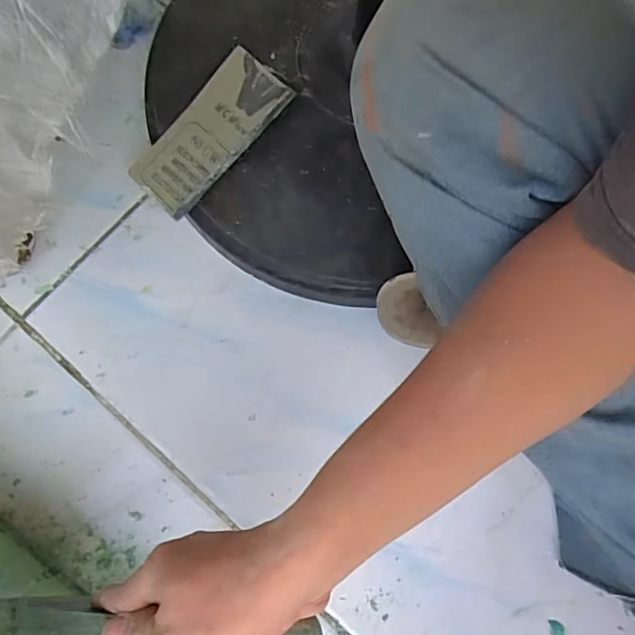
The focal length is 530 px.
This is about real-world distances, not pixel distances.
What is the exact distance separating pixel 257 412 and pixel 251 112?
240mm

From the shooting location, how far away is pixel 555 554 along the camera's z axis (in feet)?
1.275

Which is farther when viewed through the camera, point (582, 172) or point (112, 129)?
point (112, 129)

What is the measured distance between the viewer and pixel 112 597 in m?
0.298

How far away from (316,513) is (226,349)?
0.736 feet

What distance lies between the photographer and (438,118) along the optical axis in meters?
0.262

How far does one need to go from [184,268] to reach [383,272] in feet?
0.559

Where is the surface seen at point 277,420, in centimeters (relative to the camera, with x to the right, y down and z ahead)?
(-3.2, 8.2, 42.4)

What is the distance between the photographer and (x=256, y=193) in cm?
42.5

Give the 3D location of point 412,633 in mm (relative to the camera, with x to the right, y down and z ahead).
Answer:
(68, 227, 381)

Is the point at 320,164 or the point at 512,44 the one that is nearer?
the point at 512,44

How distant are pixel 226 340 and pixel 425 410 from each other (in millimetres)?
238

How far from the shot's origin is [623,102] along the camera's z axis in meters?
0.254

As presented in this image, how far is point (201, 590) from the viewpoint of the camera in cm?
23.7

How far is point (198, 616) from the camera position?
9.14 inches

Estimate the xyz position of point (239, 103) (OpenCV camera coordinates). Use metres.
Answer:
(-0.063, -0.173, 0.432)

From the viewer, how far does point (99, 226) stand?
1.527ft

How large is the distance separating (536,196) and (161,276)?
0.311m

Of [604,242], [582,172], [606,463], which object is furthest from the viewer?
[606,463]

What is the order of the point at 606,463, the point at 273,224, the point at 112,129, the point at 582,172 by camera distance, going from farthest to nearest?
1. the point at 112,129
2. the point at 273,224
3. the point at 606,463
4. the point at 582,172

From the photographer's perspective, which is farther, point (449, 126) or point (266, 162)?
point (266, 162)

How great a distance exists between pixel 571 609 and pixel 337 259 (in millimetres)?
309

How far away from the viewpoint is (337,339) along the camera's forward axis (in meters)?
0.435
